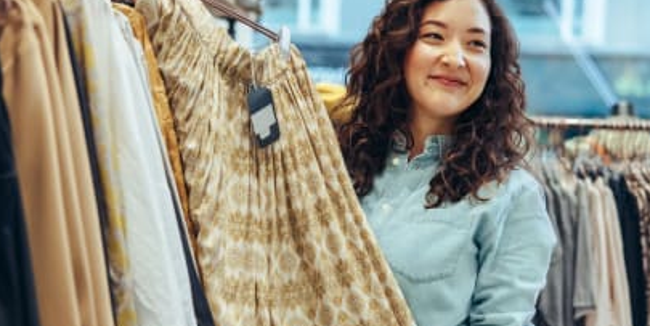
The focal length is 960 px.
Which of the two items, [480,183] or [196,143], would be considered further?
[480,183]

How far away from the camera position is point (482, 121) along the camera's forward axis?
63.0 inches

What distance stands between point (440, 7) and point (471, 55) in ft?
0.32

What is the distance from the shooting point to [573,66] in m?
4.98

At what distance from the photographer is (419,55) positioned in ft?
5.15

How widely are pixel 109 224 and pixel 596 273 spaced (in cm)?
158

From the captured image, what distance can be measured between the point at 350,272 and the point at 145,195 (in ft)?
1.17

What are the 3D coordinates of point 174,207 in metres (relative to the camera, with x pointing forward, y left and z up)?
(1.13, 0.18, -0.05)

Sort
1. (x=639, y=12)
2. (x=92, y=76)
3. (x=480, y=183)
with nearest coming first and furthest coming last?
(x=92, y=76), (x=480, y=183), (x=639, y=12)

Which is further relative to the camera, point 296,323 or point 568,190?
point 568,190

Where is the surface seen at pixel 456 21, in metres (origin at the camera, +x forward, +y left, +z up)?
(1.56, -0.22, 0.23)

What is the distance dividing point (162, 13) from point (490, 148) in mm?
576

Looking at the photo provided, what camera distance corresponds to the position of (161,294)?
1037 mm

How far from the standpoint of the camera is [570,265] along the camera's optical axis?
91.1 inches

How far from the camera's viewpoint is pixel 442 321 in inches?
58.3

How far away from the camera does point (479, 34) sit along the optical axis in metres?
1.56

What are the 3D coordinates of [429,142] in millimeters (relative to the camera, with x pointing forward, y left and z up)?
(1598, -175, 35)

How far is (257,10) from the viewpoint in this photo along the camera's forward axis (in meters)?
3.15

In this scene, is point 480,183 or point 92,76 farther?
point 480,183

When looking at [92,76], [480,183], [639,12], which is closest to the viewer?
[92,76]

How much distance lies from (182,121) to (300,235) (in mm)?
222

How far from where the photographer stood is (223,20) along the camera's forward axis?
3039mm

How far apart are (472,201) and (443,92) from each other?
0.19 metres
